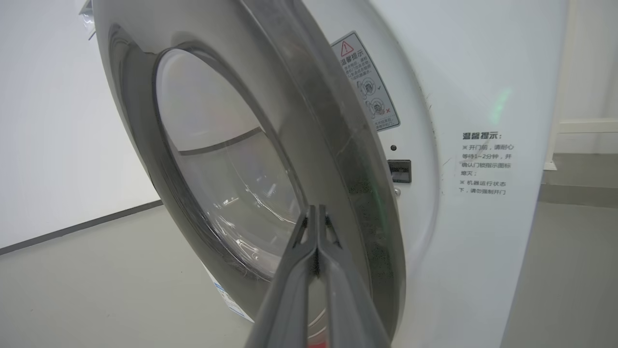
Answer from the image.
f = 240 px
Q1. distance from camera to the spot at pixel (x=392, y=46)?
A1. 167mm

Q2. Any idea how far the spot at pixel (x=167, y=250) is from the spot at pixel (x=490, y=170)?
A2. 1241mm

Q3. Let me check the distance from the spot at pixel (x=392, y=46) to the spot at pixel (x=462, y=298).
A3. 230mm

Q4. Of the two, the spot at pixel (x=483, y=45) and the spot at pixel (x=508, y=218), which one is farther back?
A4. the spot at pixel (x=508, y=218)

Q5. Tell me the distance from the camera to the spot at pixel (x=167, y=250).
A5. 1068mm

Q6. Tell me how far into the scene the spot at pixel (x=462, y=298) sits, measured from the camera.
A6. 216mm

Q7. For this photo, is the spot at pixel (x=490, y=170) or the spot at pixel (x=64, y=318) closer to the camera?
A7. the spot at pixel (x=490, y=170)

